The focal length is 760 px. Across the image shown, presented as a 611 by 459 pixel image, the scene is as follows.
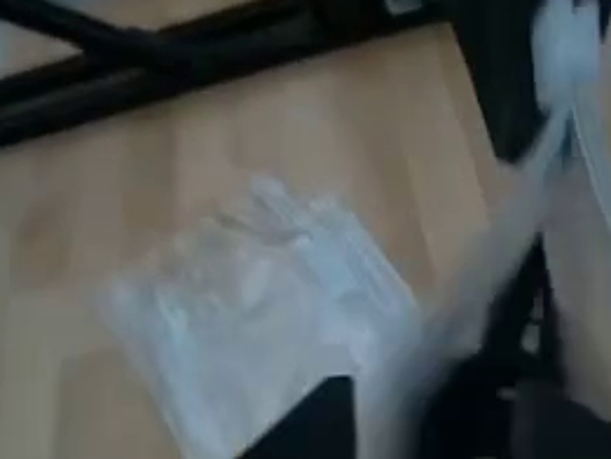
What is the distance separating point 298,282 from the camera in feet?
1.627

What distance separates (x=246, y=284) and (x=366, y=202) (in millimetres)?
99

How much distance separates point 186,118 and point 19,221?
0.153 meters

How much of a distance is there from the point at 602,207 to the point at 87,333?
46.0 cm

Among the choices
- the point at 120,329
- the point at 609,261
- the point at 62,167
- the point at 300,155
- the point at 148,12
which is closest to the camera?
the point at 609,261

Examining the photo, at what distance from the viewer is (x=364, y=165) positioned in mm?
544

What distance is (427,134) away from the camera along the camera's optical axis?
21.49 inches

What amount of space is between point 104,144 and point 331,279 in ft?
0.833

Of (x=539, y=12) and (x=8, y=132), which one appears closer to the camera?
(x=539, y=12)

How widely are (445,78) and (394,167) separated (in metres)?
0.091

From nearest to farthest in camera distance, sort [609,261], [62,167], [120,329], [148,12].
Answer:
[609,261]
[120,329]
[62,167]
[148,12]

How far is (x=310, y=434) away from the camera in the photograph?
82 millimetres

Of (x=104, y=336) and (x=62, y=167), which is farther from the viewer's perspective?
(x=62, y=167)

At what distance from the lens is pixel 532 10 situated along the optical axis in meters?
0.121

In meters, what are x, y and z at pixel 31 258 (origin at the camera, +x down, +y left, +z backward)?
(0.023, 0.204, -0.581)

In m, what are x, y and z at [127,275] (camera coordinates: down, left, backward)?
(0.033, 0.124, -0.544)

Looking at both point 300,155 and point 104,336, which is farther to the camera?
point 300,155

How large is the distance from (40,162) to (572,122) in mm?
596

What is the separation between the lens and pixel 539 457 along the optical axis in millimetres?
83

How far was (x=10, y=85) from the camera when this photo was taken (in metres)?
0.687

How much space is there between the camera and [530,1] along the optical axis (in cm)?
12.1

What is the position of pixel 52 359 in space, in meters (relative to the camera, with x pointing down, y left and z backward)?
(0.088, 0.170, -0.518)

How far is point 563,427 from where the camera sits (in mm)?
82
